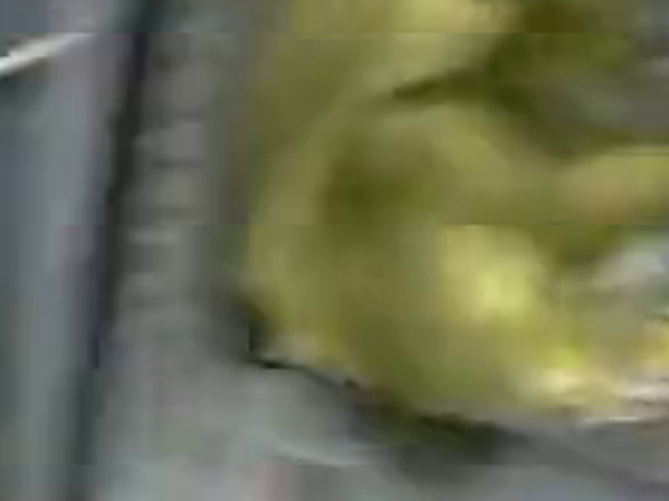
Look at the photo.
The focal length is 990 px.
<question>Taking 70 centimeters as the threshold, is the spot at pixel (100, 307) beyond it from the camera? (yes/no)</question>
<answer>No.</answer>
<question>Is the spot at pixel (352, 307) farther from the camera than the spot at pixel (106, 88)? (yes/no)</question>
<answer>Yes.</answer>
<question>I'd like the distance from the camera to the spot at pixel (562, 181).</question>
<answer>35.3 centimeters.</answer>
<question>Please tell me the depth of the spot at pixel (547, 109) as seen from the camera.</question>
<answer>37.4 centimeters.</answer>
